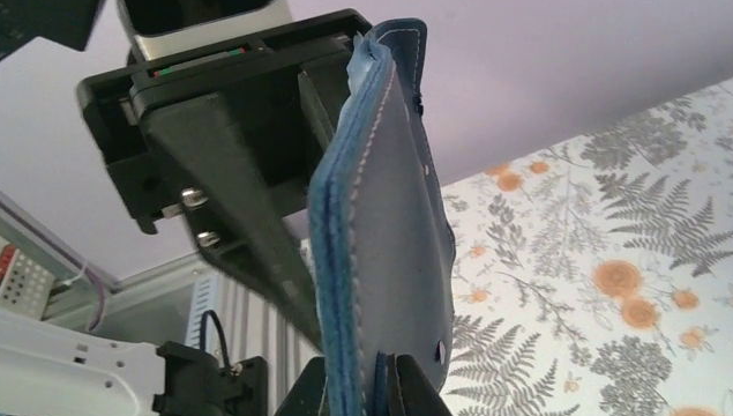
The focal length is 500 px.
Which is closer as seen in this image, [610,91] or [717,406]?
[717,406]

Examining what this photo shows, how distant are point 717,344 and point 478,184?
11.65 inches

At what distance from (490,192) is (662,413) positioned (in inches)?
11.51

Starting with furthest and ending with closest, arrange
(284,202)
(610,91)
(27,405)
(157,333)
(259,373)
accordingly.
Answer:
(157,333) → (610,91) → (259,373) → (27,405) → (284,202)

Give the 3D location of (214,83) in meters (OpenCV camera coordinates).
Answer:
(-0.045, -0.037, 0.145)

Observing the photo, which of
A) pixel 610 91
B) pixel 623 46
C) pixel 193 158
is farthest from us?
pixel 610 91

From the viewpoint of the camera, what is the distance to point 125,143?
0.154 metres

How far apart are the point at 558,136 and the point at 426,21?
9.77 inches

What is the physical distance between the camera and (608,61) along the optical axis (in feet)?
1.923

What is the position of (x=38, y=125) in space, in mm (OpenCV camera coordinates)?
(-379, -95, 562)

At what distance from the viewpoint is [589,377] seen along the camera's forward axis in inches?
16.67

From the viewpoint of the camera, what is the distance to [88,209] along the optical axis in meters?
0.653

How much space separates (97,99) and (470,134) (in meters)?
0.535

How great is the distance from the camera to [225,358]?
1.825ft

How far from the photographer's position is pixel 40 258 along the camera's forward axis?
2.207ft

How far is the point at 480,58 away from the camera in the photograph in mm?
564

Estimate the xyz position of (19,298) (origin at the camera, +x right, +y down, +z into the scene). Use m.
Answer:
(-0.536, 0.140, 0.750)

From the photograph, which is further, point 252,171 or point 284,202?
point 284,202

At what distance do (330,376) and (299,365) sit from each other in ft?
1.642

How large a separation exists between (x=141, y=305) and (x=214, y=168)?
654 millimetres

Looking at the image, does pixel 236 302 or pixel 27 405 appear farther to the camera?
pixel 236 302

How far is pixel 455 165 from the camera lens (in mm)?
664

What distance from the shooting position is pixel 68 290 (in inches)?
31.28
